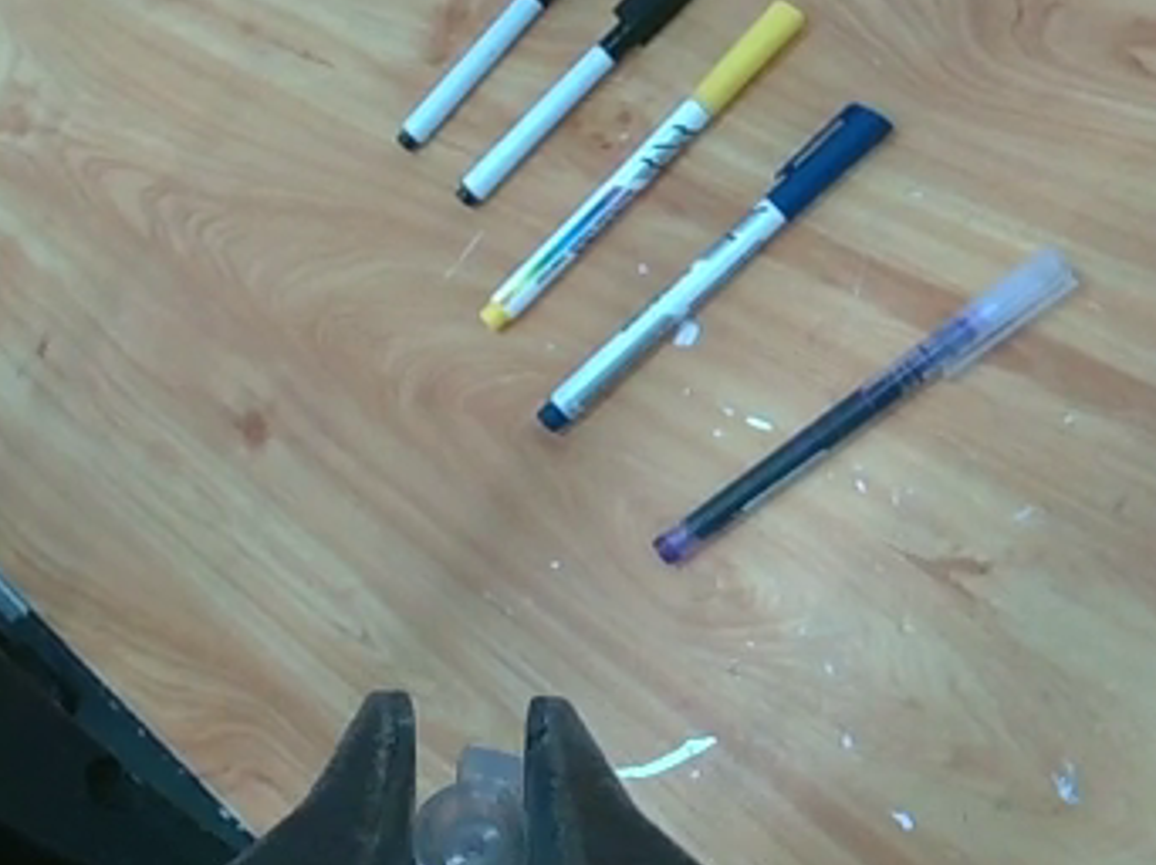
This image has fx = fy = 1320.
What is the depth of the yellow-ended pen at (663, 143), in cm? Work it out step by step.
Actual span ≈ 14.2 cm
Edges: (488, 326), (795, 7)
Span in pixels = √((795 − 488)² + (326 − 7)²) = 443 px
Distance from the camera = focal length × actual span ÷ span in pixels = 1320 × 14.2 ÷ 443 = 42.3 cm
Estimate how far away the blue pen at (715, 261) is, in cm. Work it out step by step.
Actual span ≈ 14.0 cm
Edges: (542, 424), (875, 112)
Span in pixels = √((875 − 542)² + (424 − 112)²) = 456 px
Distance from the camera = focal length × actual span ÷ span in pixels = 1320 × 14.0 ÷ 456 = 40.5 cm
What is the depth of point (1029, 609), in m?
0.356
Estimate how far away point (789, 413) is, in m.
0.401
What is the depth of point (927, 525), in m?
0.374
